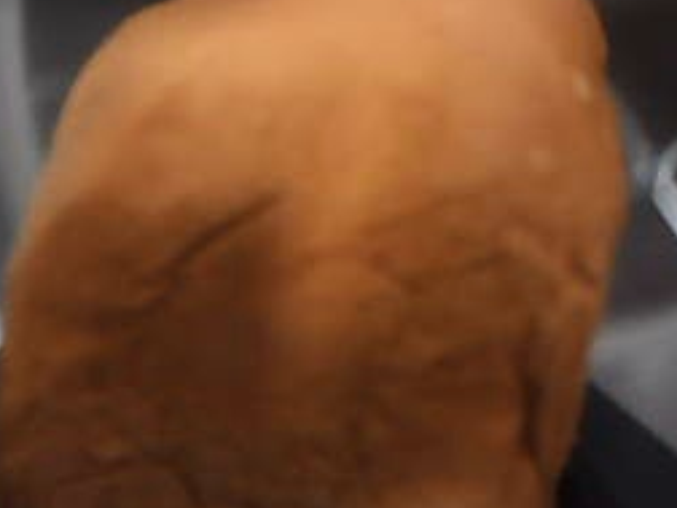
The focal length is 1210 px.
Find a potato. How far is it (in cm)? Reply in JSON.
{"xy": [310, 356], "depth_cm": 8.3}
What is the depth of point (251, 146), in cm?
8.7
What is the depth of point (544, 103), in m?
0.09
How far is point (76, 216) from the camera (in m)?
0.09
